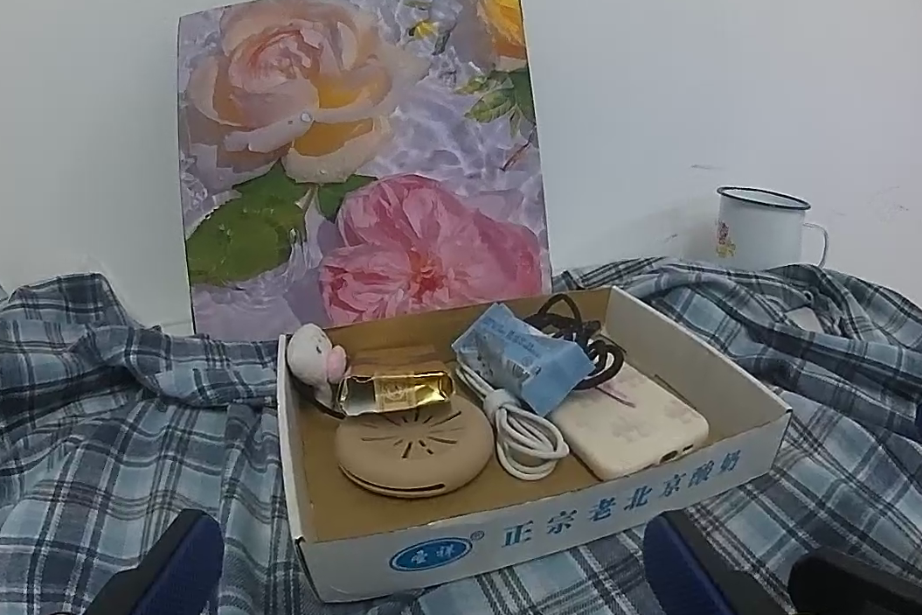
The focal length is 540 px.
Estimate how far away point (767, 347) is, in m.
0.337
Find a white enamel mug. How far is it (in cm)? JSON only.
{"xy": [762, 223], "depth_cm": 44.7}
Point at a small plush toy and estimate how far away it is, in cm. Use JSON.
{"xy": [315, 361], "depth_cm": 29.6}
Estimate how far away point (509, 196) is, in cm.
42.1
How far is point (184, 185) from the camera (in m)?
0.388
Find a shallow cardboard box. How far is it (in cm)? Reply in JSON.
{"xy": [363, 543], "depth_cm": 18.1}
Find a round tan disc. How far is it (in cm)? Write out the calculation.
Location: (422, 452)
Edges: (341, 467), (492, 436)
Apparent size = √((492 − 341)² + (467 − 436)²) = 154 px
Physical size ≈ 7.7 cm
Distance = focal length × physical size / apparent size = 540 × 7.7 / 154 = 27.0 cm
